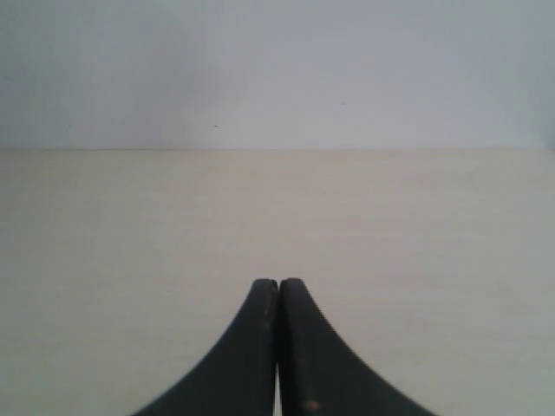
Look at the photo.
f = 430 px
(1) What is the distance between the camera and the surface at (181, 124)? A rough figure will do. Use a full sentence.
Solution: The surface at (181, 124) lies at roughly 71 cm from the camera.
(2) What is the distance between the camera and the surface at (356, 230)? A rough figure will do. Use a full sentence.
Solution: The surface at (356, 230) lies at roughly 52 cm from the camera.
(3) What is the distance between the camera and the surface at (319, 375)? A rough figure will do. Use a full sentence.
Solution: The surface at (319, 375) lies at roughly 7 cm from the camera.
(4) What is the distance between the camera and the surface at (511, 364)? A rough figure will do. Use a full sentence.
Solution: The surface at (511, 364) lies at roughly 35 cm from the camera.
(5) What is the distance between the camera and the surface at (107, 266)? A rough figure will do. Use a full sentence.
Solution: The surface at (107, 266) lies at roughly 46 cm from the camera.
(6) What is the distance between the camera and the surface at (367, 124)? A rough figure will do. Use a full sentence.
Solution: The surface at (367, 124) lies at roughly 70 cm from the camera.
